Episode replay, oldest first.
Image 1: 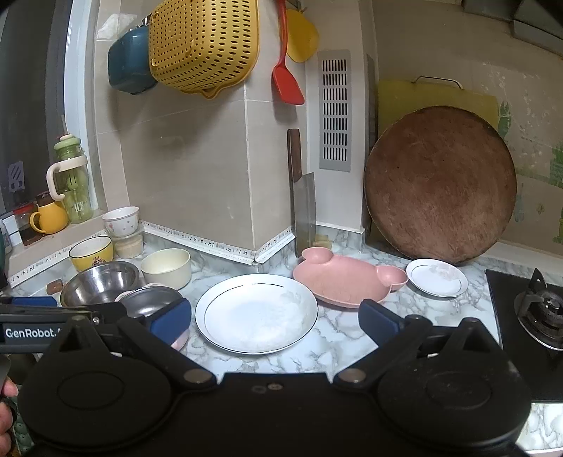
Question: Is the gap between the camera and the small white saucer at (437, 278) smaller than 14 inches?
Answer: nope

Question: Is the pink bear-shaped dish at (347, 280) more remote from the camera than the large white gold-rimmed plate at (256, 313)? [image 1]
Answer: yep

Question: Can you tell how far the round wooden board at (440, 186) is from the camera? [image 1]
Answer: 19 inches

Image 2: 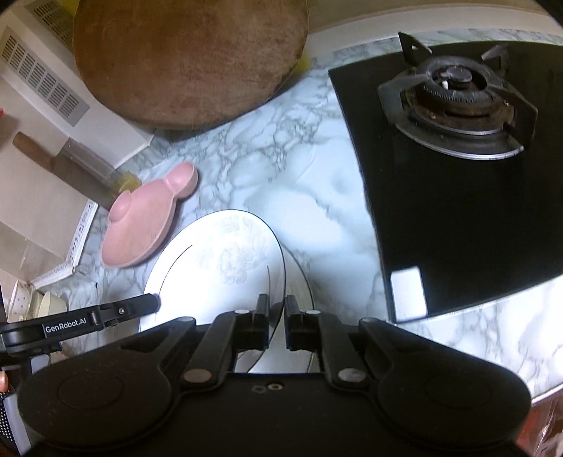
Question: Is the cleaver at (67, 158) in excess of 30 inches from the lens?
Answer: nope

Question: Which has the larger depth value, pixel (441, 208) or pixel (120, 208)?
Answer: pixel (120, 208)

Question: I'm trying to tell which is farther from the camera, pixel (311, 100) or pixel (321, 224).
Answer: pixel (311, 100)

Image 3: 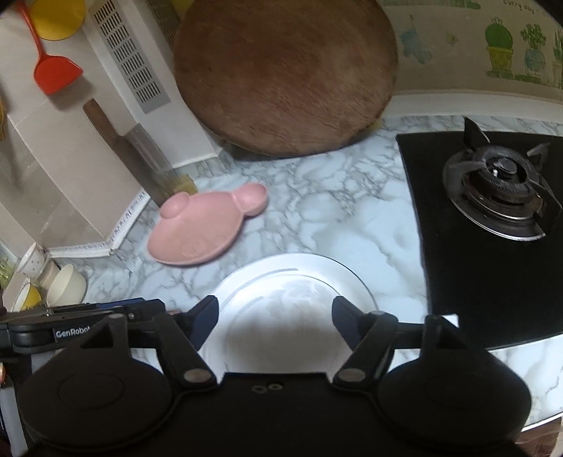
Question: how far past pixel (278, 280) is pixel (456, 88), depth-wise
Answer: 4 inches

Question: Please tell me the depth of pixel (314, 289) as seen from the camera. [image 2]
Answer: 9 inches

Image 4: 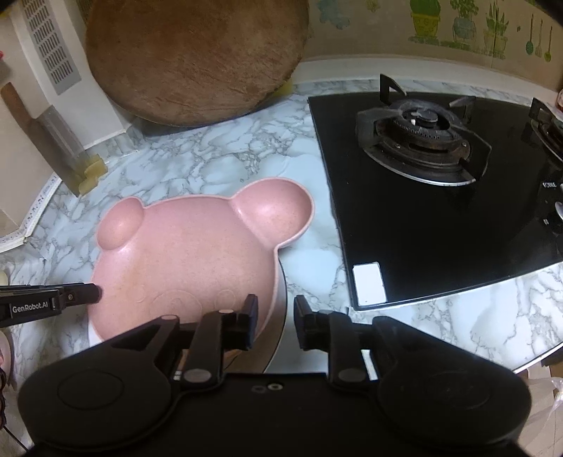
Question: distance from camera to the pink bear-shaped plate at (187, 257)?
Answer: 9 inches

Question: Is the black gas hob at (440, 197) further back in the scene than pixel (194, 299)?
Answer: yep

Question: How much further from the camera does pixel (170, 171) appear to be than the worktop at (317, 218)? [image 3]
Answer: 7 inches

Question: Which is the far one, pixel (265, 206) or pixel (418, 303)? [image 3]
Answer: pixel (265, 206)

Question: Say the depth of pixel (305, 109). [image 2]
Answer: 14 inches

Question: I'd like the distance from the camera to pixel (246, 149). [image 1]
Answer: 17 inches

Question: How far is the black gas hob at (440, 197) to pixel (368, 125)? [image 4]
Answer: 5 inches

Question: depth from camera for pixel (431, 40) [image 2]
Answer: 12 inches

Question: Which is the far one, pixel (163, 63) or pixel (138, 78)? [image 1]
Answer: pixel (138, 78)

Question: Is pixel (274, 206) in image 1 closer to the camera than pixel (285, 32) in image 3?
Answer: nope

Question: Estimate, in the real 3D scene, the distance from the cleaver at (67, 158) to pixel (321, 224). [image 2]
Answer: 20 inches

